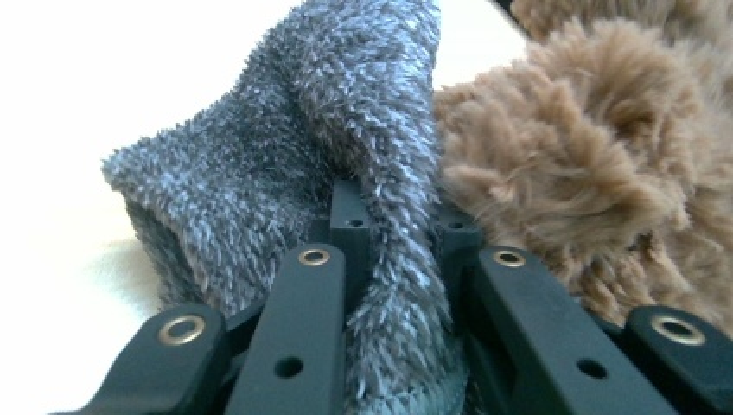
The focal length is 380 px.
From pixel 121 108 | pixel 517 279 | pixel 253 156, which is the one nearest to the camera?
pixel 517 279

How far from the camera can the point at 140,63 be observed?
212mm

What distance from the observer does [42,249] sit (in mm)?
142

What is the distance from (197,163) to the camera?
5.07 inches

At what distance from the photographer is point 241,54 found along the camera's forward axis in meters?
0.251

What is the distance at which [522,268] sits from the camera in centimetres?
7.2

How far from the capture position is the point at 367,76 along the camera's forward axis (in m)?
0.100

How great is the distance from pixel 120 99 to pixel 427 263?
193 mm

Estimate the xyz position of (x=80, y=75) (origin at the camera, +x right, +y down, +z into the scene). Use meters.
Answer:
(-0.147, -0.068, 0.192)

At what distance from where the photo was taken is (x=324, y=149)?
0.113 meters

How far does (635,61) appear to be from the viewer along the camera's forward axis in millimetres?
87

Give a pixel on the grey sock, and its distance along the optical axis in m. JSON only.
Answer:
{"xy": [286, 173], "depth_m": 0.123}

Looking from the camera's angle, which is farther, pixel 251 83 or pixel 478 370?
pixel 251 83

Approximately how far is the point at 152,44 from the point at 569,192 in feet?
0.797

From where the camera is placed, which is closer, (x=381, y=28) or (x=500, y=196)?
(x=500, y=196)

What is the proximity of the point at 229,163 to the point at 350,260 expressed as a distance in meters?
0.070

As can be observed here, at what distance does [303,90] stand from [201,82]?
0.467 ft

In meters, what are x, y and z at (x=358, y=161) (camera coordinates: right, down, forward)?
(-0.002, -0.012, 0.096)
